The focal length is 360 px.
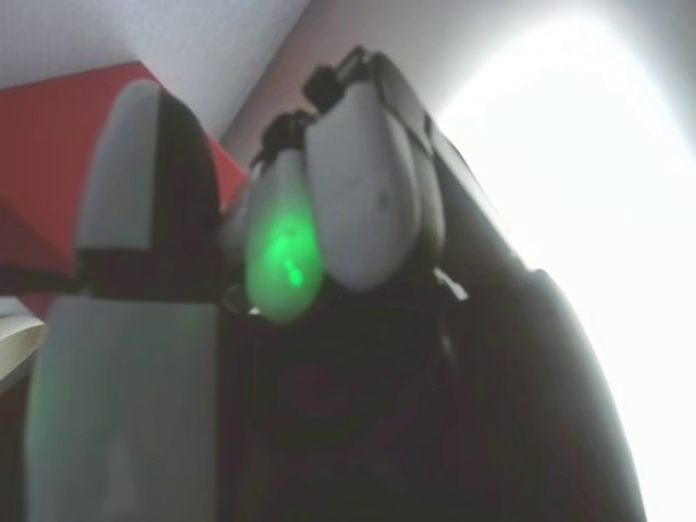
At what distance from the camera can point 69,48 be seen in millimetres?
148

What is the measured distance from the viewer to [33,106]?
14.2 centimetres

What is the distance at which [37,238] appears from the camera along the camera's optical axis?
0.416 ft

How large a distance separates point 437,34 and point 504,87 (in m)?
0.07

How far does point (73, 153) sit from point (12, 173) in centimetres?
2.3

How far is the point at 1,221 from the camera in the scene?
128mm

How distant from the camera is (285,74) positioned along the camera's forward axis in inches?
13.26

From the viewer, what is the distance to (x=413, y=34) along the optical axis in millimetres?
292

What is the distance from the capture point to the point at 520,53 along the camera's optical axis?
10.73 inches

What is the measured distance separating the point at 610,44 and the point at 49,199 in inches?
13.25

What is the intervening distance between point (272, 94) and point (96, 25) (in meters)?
0.22

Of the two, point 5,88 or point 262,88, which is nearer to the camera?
point 5,88

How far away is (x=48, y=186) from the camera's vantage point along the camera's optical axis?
134 mm

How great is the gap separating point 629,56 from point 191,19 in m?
0.28

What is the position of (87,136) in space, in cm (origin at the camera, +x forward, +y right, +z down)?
(15.2, -12.2, -6.1)

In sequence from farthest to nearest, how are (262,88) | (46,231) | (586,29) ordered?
(262,88) → (586,29) → (46,231)

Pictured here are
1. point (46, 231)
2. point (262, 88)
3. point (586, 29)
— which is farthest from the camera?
point (262, 88)

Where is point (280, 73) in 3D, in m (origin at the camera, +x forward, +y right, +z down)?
(0.338, -0.087, -0.193)

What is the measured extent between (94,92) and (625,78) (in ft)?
1.07

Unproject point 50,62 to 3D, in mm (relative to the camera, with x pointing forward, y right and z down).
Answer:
(145, -135, -90)

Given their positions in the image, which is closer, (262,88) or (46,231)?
(46,231)

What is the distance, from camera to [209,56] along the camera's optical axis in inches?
9.56
